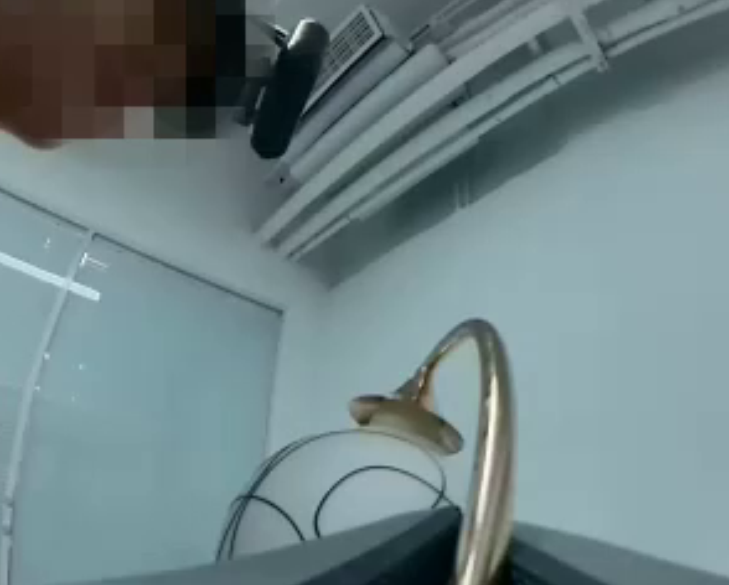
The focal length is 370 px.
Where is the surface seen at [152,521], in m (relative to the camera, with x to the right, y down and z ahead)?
(-1.016, 1.001, 1.498)

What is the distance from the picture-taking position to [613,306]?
1044 millimetres

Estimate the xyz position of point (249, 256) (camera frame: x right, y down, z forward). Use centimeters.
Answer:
(-71.1, -22.2, 235.1)

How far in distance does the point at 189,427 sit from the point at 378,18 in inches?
79.54

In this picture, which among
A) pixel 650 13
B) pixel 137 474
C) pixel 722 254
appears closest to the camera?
pixel 722 254

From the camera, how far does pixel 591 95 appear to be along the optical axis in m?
1.484

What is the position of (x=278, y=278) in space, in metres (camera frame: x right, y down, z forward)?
(-0.542, -0.088, 2.425)

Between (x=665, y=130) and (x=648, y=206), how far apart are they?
0.384 meters

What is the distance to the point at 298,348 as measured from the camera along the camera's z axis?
7.578 feet

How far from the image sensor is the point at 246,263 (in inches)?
91.19

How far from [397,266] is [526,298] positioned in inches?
35.60

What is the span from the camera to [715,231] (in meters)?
0.845

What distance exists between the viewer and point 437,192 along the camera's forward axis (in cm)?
212.3

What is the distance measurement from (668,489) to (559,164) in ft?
4.499

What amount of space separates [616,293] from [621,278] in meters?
0.057

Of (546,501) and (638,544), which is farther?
(546,501)

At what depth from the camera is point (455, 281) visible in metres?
1.701

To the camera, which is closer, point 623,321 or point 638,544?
point 638,544

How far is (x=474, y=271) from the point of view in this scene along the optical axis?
162.4 centimetres

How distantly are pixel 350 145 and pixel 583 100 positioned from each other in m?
1.156

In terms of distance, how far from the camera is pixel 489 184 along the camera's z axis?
178.9 centimetres

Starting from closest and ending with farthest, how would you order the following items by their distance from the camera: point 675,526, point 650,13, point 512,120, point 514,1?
point 675,526
point 650,13
point 514,1
point 512,120

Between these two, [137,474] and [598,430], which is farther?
[137,474]
